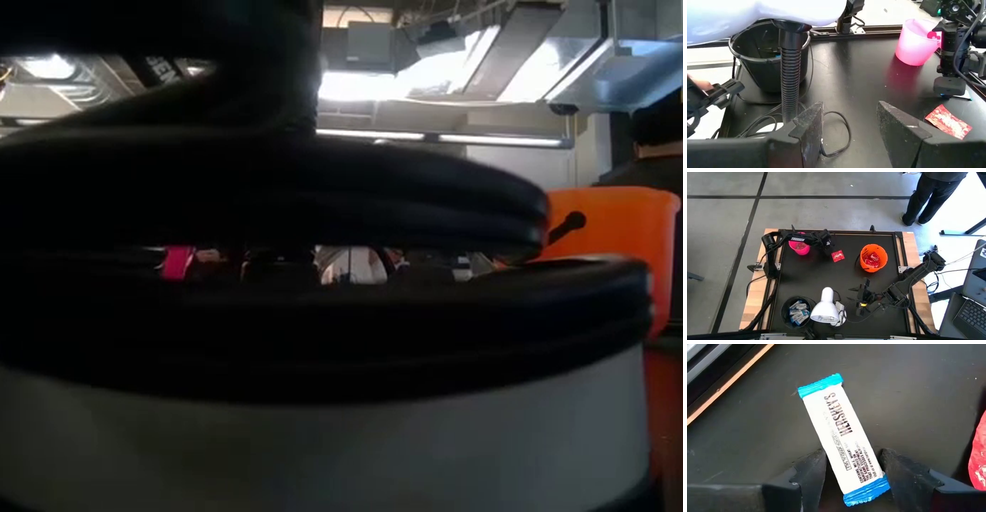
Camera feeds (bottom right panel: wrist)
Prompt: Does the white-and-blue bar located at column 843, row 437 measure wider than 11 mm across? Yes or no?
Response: yes

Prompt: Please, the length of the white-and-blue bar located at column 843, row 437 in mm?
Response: 83 mm

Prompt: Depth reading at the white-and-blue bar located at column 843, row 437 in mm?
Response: 96 mm

